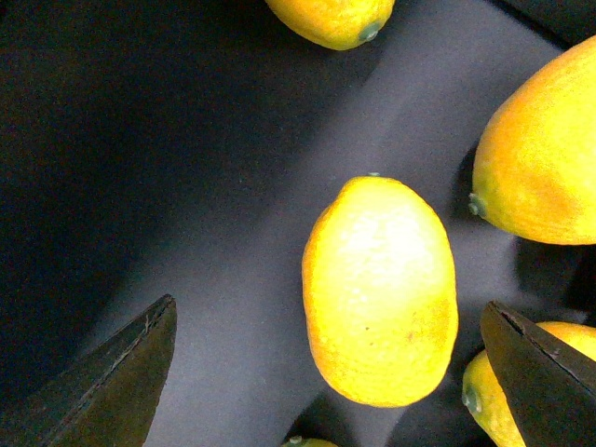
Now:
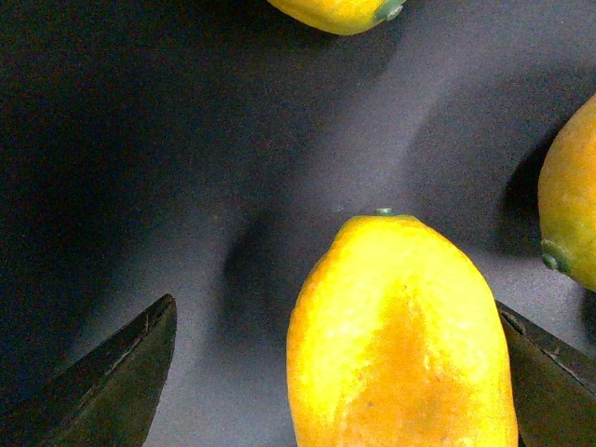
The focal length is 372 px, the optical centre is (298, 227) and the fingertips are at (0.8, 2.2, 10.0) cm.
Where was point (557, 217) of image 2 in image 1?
[479, 177]
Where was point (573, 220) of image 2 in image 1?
[486, 177]
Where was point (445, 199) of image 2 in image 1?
[414, 175]
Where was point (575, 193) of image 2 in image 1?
[488, 158]
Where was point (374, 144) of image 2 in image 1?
[361, 133]
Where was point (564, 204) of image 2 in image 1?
[482, 167]
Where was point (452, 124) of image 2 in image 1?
[417, 120]
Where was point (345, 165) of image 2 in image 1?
[340, 148]
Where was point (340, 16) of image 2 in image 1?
[333, 37]
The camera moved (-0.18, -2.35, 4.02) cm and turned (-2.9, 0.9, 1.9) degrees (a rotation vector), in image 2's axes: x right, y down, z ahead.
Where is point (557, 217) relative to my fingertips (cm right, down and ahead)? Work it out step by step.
Same point in image 1: (479, 177)
Lens distortion: small
Corrected for the turn = (479, 177) rotated by (2.9, -0.9, -1.9) degrees = (471, 152)
Shift in x = 471 - 557 = -86 px
Pixels from centre = 471 - 298 = 173 px
Depth = (focal length · move right - pixels from centre · move ahead) / shift = (372 · (-0.18) - 173 · 4.02) / (-86) = (-66.96 - 695.46) / (-86) = -762.42 / (-86) = 8.9 cm
Right of the camera = (x - centre x) · depth / focal length = (557 - 298) · 8.9 / 372 = 6.2 cm
Down from the camera = (y - centre y) · depth / focal length = (217 - 227) · 8.9 / 372 = -0.2 cm
Offset = (right, down, depth) - fingertips = (6.2, -0.2, 8.9) - (0.8, 2.2, 10.0) = (5.4, -2.4, -1.1) cm
Would the fingertips close on that exact spot? no
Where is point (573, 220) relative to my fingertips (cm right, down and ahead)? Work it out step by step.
Same point in image 1: (486, 177)
Lens distortion: small
Corrected for the turn = (486, 177) rotated by (2.9, -0.9, -1.9) degrees = (478, 152)
Shift in x = 478 - 573 = -95 px
Pixels from centre = 478 - 298 = 180 px
Depth = (focal length · move right - pixels from centre · move ahead) / shift = (372 · (-0.18) - 180 · 4.02) / (-95) = (-66.96 - 723.6) / (-95) = -790.56 / (-95) = 8.3 cm
Right of the camera = (x - centre x) · depth / focal length = (573 - 298) · 8.3 / 372 = 6.1 cm
Down from the camera = (y - centre y) · depth / focal length = (220 - 227) · 8.3 / 372 = -0.2 cm
Offset = (right, down, depth) - fingertips = (6.1, -0.2, 8.3) - (0.8, 2.2, 10.0) = (5.3, -2.4, -1.7) cm
Would the fingertips close on that exact spot? no
